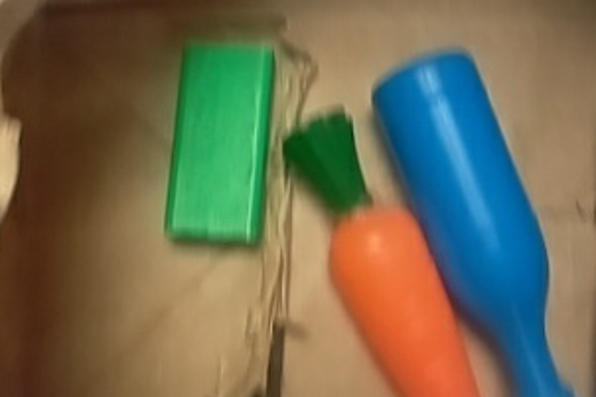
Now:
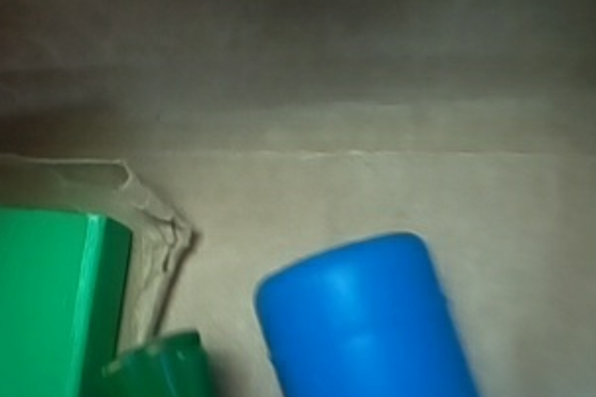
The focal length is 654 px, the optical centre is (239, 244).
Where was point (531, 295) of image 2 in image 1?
[521, 102]
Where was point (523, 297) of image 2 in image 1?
[516, 103]
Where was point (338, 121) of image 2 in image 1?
out of view
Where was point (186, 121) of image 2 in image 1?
out of view
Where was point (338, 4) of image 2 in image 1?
out of view
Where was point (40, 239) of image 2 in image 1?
[228, 65]
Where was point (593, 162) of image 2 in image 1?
[555, 23]
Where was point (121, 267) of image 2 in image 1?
[273, 86]
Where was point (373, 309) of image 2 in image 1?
[448, 90]
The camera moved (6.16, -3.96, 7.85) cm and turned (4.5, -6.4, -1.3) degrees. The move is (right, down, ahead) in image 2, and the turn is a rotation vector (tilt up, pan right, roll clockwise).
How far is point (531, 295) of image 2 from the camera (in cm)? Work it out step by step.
Same point in image 1: (521, 102)
Lens distortion: small
Corrected for the turn = (521, 102) rotated by (-4.5, 6.4, 1.3) degrees = (610, 156)
Parallax in y = 156 - 295 = -139 px
Pixels from centre = 156 - 244 = -88 px
Depth = (focal length * move down - pixels from centre * move ahead) / parallax = (654 * (-3.96) - (-88) * 7.85) / (-139) = (-2589.84 - (-690.8)) / (-139) = -1899.04 / (-139) = 13.7 cm
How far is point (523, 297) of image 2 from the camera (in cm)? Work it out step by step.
Same point in image 1: (516, 103)
Lens distortion: small
Corrected for the turn = (516, 103) rotated by (-4.5, 6.4, 1.3) degrees = (605, 157)
Parallax in y = 157 - 297 = -140 px
Pixels from centre = 157 - 244 = -87 px
Depth = (focal length * move down - pixels from centre * move ahead) / parallax = (654 * (-3.96) - (-87) * 7.85) / (-140) = (-2589.84 - (-682.95)) / (-140) = -1906.89 / (-140) = 13.6 cm
